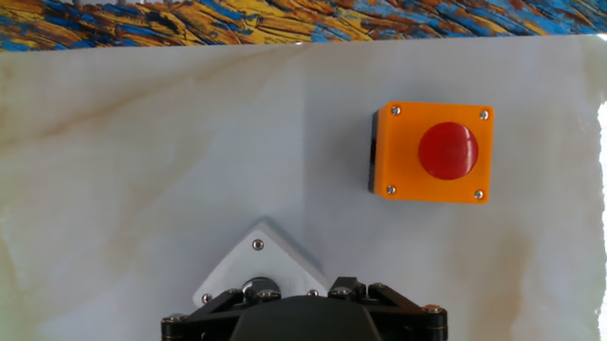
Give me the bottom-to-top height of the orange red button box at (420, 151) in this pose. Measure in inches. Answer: 3.4 inches
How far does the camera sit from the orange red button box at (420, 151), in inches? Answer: 11.5 inches
